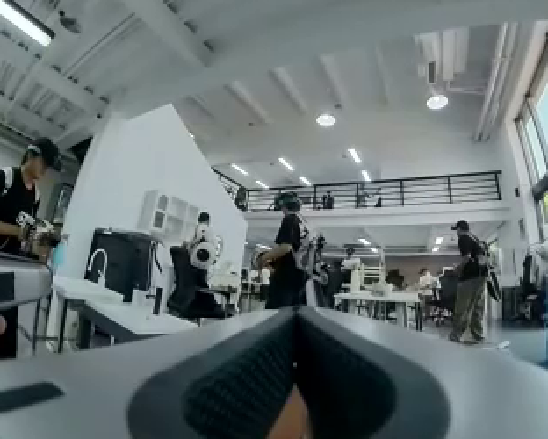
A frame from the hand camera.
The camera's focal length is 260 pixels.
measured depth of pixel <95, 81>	8.7 feet.
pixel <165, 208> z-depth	14.4 feet.
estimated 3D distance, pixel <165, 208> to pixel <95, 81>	7.5 feet.
